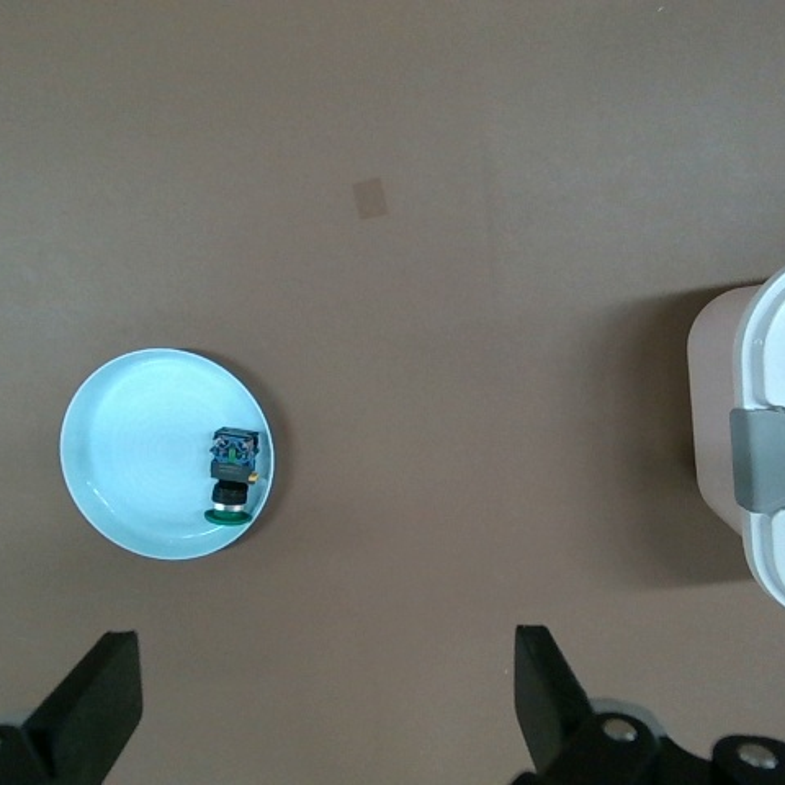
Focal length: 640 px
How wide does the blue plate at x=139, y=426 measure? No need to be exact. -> 18cm
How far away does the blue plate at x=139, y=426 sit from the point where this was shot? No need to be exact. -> 55cm
